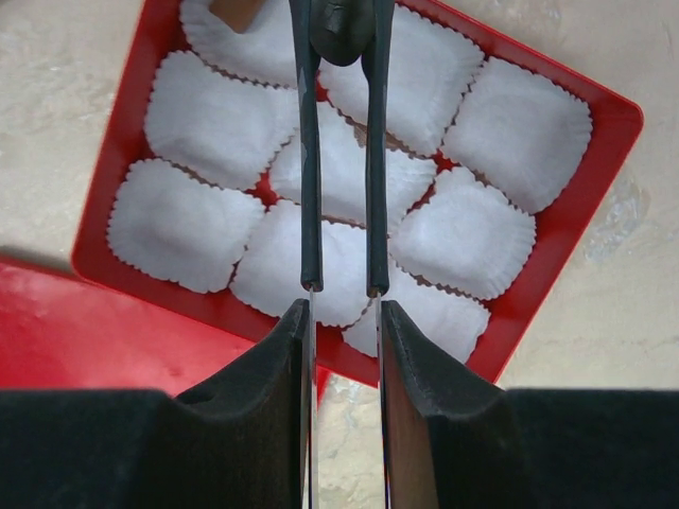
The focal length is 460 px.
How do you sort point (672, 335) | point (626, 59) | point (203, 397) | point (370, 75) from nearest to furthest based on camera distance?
point (203, 397) < point (370, 75) < point (626, 59) < point (672, 335)

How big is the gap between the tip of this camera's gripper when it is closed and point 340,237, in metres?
0.144

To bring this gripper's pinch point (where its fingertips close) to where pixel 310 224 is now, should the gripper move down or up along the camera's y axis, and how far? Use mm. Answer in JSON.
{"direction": "up", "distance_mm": 26}

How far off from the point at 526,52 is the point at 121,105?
0.202 m

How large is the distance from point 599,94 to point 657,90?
0.085 meters

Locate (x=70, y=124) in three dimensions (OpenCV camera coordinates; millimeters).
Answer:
(-164, -79, 285)

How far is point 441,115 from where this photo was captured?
268 millimetres

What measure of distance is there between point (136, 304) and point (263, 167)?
0.131 metres

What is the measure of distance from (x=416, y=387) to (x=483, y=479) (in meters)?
0.035

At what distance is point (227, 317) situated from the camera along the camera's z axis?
271 millimetres

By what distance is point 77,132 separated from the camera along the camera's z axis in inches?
11.28

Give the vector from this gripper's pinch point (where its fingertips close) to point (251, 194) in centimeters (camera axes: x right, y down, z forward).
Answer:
(-5.6, -5.4, 13.7)

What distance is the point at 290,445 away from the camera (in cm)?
8.2

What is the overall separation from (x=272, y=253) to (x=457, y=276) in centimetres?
11.9

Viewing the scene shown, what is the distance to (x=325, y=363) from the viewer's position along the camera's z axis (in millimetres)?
271

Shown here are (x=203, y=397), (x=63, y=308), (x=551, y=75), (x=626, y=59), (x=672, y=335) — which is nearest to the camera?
(x=203, y=397)

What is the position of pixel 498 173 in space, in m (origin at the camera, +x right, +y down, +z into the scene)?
(0.096, -0.049, 0.278)

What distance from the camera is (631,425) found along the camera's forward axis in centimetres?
3.2

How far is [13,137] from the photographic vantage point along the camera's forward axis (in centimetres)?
28.7

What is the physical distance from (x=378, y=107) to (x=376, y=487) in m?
0.319

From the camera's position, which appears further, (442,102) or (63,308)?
(63,308)

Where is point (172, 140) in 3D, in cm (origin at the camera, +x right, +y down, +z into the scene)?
(-9.9, -6.8, 27.8)

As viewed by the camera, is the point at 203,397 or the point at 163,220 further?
the point at 163,220

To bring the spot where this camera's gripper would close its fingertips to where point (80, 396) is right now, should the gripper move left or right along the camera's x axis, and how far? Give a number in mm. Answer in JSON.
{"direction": "left", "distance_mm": 22}

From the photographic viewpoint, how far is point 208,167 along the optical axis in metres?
0.278

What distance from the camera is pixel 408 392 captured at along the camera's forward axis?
0.075 m

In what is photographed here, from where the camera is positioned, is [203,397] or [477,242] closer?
[203,397]
